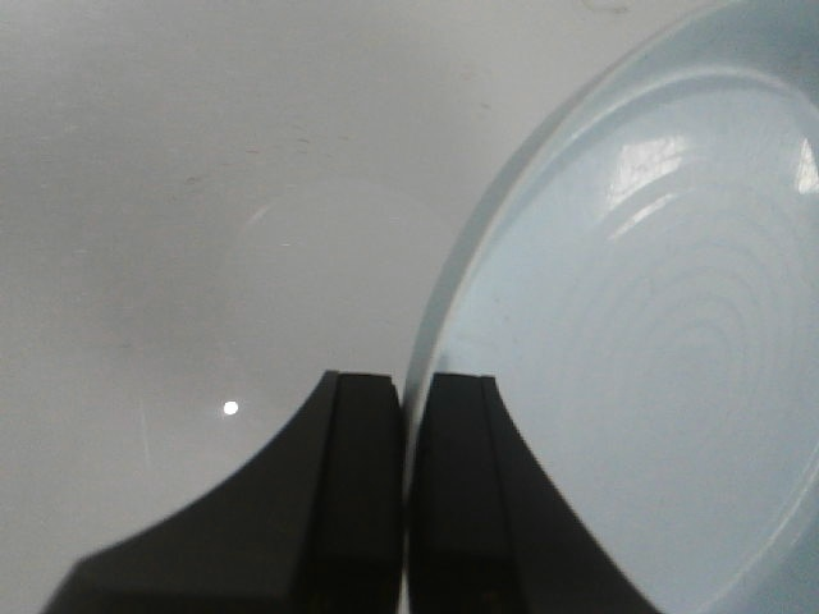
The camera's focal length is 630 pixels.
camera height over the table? 0.262 m
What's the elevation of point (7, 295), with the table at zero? 0.000 m
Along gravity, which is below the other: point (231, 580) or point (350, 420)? point (350, 420)
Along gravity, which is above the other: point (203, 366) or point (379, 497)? point (379, 497)
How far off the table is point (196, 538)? 0.190 m
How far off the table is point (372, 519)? 0.190 m
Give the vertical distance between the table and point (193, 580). 0.197 m
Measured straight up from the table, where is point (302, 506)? 0.189 m
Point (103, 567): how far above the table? 0.192 m
